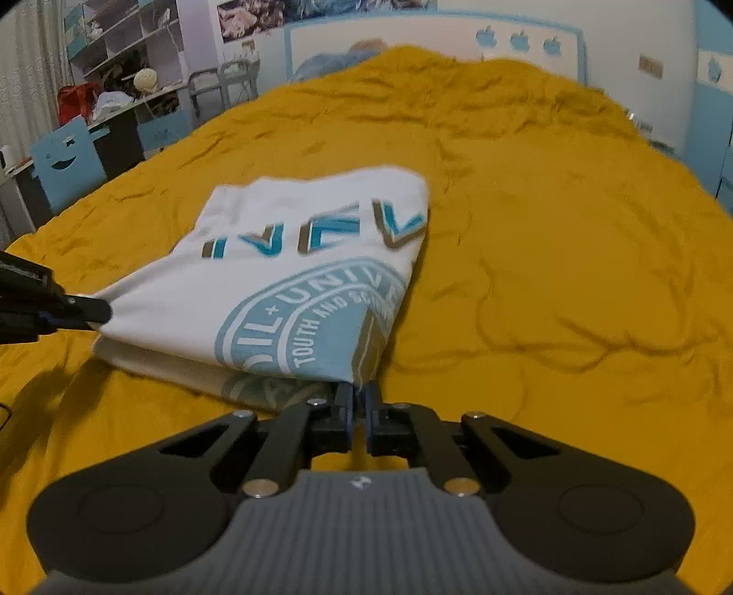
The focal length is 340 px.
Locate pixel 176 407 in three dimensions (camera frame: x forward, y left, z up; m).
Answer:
(0.195, 0.121, -0.064)

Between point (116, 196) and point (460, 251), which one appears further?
point (116, 196)

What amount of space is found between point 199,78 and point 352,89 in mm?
984

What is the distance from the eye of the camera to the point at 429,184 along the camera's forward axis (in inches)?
17.25

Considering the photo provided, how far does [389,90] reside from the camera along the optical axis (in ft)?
3.356

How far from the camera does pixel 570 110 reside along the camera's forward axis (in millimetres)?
866

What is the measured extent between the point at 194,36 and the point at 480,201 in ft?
6.720

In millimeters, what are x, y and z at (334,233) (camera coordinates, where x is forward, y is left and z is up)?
(282, 23, 63)

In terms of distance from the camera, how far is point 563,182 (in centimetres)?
41.5

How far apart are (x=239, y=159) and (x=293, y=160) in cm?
14.7

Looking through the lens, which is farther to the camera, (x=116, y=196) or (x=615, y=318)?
(x=116, y=196)

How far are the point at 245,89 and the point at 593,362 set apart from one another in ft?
6.455

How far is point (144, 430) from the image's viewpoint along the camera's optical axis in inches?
7.33

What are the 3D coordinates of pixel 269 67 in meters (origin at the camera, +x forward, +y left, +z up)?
(1.554, 0.524, 1.372)

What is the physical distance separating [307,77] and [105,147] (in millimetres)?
1444

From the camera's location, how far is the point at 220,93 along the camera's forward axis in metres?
1.500

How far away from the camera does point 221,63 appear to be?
5.176ft

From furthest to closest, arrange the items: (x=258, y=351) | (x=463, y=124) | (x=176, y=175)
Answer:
1. (x=463, y=124)
2. (x=176, y=175)
3. (x=258, y=351)

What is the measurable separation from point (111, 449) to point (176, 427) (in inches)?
2.19

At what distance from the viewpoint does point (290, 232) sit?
0.895ft

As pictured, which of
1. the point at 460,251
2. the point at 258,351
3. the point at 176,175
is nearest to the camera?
the point at 258,351

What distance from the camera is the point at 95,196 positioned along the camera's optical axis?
0.585 m

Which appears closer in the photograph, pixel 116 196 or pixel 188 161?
pixel 116 196
